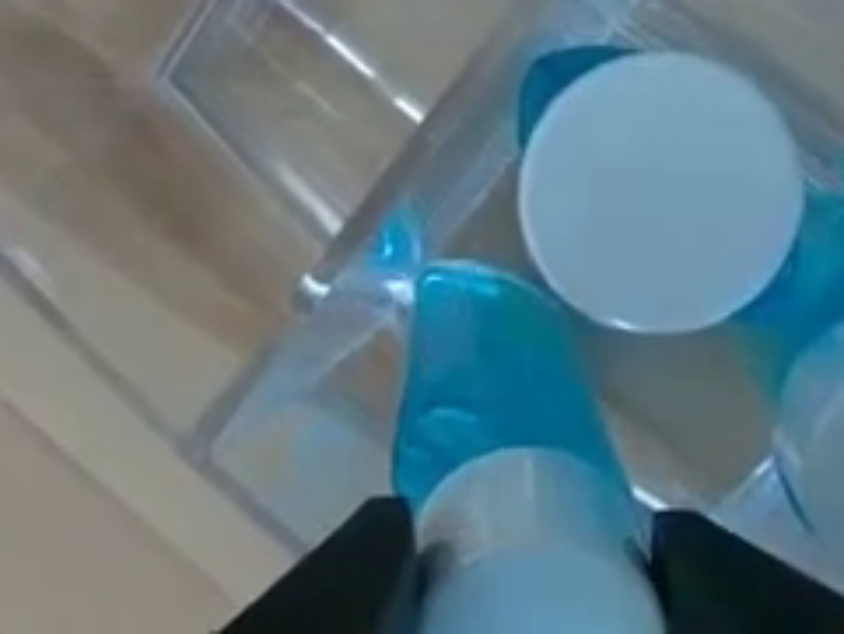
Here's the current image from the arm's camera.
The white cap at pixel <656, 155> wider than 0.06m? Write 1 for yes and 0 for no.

0

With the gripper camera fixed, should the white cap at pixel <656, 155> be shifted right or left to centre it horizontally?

left

